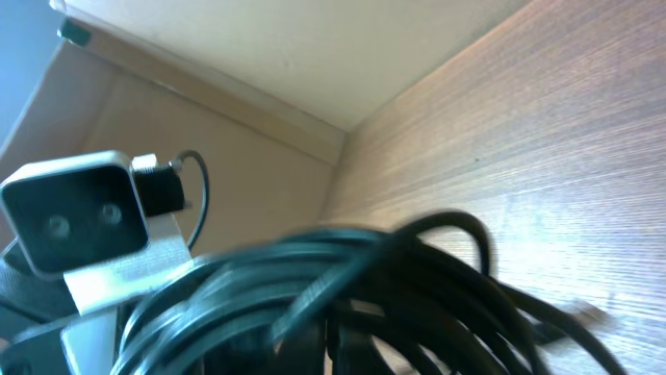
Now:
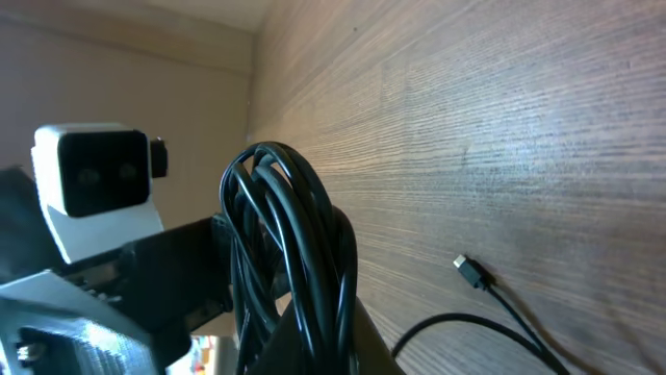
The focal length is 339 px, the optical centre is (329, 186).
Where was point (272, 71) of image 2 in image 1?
[364, 170]
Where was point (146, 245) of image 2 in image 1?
moved
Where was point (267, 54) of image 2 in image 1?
[361, 154]
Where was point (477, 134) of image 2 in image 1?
[626, 284]
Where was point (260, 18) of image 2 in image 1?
[358, 123]
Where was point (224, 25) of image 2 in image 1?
[324, 122]
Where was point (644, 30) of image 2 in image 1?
out of view
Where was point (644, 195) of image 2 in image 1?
out of view
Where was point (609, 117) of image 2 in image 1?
out of view
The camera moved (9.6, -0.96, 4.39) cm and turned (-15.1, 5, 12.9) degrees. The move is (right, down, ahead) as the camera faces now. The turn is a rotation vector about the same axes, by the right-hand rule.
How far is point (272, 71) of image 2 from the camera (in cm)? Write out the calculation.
Same point in image 1: (364, 170)
Lens distortion: small
Without the rotation = (364, 170) rotated by (15.1, -5, -12.9) degrees = (320, 74)
Parallax in x = 320 - 272 = 48 px
Pixels from centre = 320 - 329 = -9 px
Depth = (focal length · move right - pixels from centre · move ahead) / parallax = (339 · 9.6 - (-9) · 4.39) / 48 = (3254.4 - (-39.51)) / 48 = 3293.91 / 48 = 68.6 cm
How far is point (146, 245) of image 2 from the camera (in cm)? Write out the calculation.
Same point in image 1: it moved, so can't triangulate
Depth by eye ≈ 17.0 cm
